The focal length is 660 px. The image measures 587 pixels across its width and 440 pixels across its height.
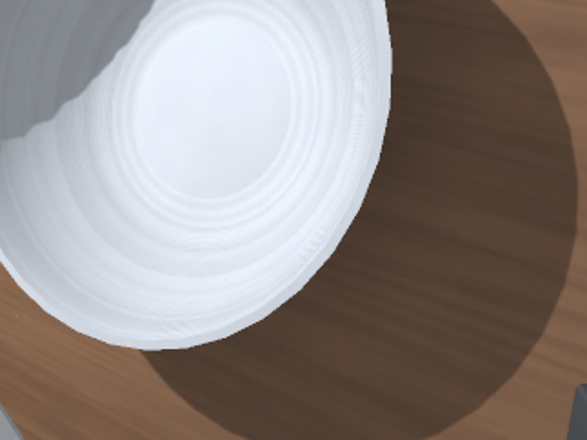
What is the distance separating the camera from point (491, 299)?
0.706 feet

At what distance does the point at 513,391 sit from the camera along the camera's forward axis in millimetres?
213

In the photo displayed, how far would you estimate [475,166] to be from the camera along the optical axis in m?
0.216

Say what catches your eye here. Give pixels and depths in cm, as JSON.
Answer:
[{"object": "bowl", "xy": [175, 90], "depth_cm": 25.6}]

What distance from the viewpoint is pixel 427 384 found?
224 mm

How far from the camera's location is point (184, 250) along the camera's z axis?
0.246 metres

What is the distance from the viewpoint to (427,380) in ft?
0.734
